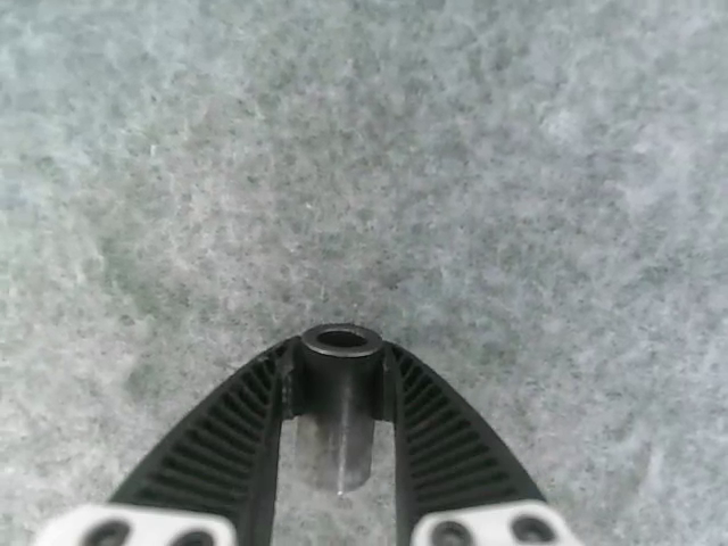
| viewer distance to the spot at pixel [686, 370] | 12 centimetres |
| d(the spot at pixel [242, 281], the black sleeve @ [339, 400]) | 4 centimetres |
| distant one of the spot at pixel [594, 352], the spot at pixel [443, 399] | the spot at pixel [594, 352] |
| deeper object, the black sleeve @ [339, 400] vs the spot at pixel [32, 451] | the spot at pixel [32, 451] |
